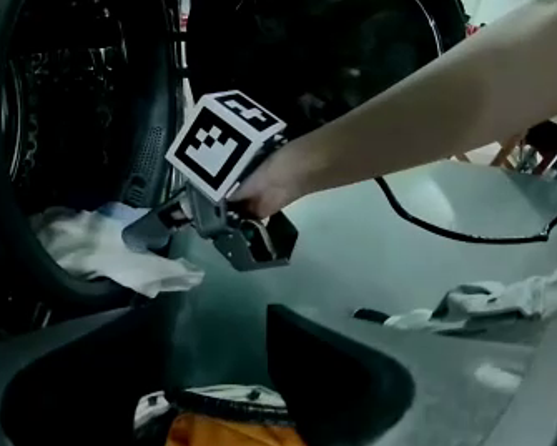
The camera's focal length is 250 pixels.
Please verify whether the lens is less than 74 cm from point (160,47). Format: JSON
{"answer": true}
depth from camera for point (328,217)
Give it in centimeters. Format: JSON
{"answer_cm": 83.2}
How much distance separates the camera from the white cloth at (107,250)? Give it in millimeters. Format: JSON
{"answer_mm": 242}
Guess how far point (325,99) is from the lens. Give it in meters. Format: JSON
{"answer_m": 0.397}
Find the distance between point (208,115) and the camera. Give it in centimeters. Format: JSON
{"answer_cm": 18.5}
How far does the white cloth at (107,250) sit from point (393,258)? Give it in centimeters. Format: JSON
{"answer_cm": 76.7}
